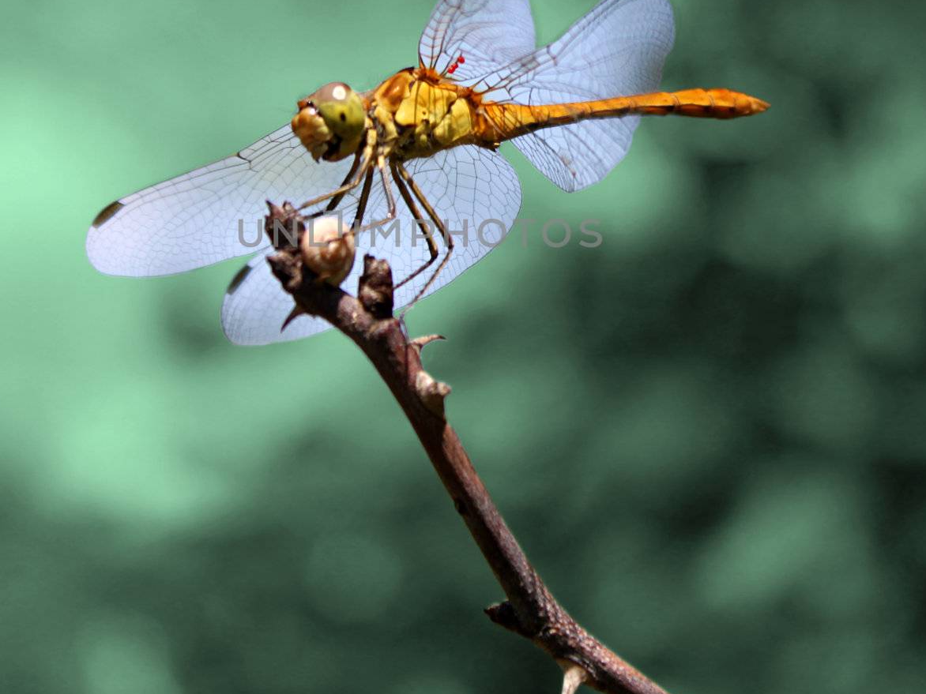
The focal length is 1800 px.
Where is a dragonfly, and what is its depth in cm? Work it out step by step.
Location: (421, 147)
Opposite edges: (98, 268), (674, 31)
Apparent size = sqrt((674 - 98)^2 + (268 - 31)^2) = 623 px
Real size: about 5.1 cm
Depth = focal length * real size / apparent size = 1800 * 5.1 / 623 = 14.7 cm
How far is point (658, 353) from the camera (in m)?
0.197
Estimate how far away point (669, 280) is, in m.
0.197
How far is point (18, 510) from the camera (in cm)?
18.5
